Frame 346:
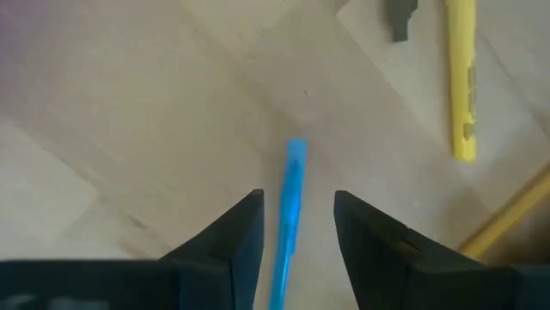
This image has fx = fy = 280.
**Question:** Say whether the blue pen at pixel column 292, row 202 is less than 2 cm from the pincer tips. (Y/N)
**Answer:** N

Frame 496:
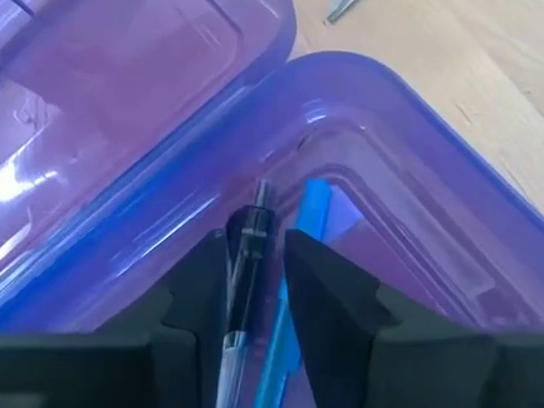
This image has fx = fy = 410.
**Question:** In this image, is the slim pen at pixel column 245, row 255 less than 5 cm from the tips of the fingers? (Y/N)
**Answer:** Y

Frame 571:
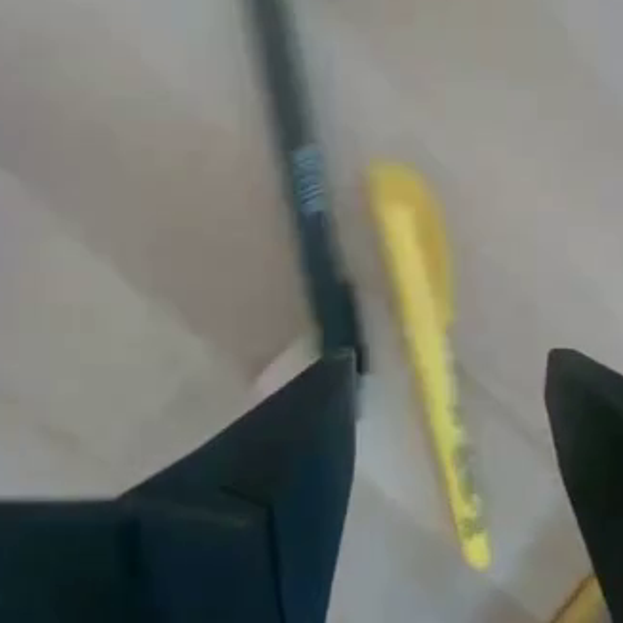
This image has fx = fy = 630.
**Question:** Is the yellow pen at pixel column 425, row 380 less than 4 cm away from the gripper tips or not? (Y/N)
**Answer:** N

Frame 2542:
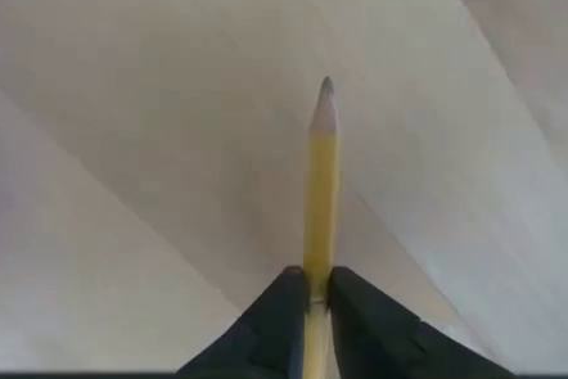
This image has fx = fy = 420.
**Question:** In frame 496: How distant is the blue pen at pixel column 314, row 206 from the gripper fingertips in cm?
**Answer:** 3.4 cm

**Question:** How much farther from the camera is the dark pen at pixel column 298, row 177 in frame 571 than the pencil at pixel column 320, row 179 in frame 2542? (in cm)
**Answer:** 6.8 cm

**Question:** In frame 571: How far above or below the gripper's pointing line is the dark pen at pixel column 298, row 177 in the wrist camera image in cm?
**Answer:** up by 2.2 cm

